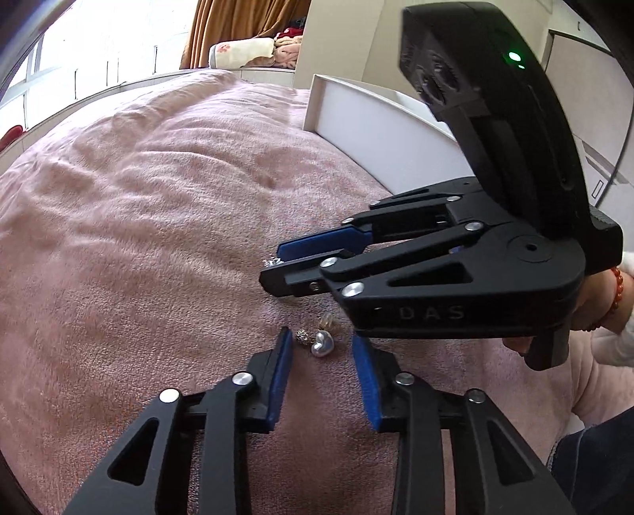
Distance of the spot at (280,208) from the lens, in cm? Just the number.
18.0
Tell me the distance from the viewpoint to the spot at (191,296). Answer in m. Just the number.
0.110
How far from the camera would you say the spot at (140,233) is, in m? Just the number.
0.117
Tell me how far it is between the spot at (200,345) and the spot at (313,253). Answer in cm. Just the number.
8.0
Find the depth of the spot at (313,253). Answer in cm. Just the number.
14.2
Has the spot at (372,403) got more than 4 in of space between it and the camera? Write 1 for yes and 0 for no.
0
